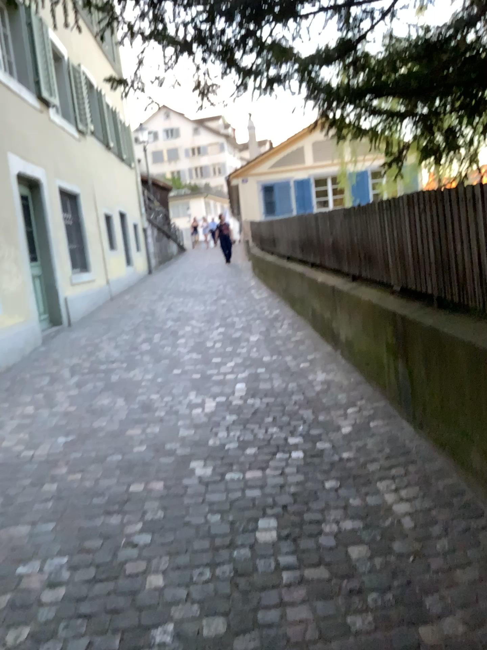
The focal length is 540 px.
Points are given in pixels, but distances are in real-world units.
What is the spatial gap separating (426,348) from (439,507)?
834mm

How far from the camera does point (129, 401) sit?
4496 millimetres

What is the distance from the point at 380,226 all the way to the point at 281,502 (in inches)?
80.1

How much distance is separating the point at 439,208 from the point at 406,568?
1708 millimetres

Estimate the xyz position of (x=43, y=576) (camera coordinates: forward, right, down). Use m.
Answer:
(2.30, -0.84, 1.09)

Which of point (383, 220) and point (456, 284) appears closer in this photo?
point (456, 284)

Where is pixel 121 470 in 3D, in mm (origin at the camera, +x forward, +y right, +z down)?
(3252, -722, 908)

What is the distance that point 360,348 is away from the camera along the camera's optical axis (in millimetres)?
4402

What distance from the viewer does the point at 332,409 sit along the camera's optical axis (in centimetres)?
398

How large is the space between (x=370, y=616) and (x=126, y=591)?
3.09 ft

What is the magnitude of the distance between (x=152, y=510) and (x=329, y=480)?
957mm

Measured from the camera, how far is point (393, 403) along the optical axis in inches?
146

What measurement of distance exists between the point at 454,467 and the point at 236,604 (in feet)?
4.46

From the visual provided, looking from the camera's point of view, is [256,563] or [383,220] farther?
[383,220]

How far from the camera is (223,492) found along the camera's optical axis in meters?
2.90

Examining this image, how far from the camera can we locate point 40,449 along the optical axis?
3645 millimetres

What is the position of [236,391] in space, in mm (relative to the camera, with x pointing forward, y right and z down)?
(4547, -54, 612)

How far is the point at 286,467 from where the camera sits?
3.14 m

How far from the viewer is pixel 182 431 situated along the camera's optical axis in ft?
12.4

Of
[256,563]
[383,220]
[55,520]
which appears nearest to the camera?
[256,563]

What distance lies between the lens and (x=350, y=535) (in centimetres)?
243

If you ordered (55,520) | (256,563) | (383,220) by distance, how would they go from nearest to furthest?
(256,563) < (55,520) < (383,220)

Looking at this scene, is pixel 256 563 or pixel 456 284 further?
pixel 456 284
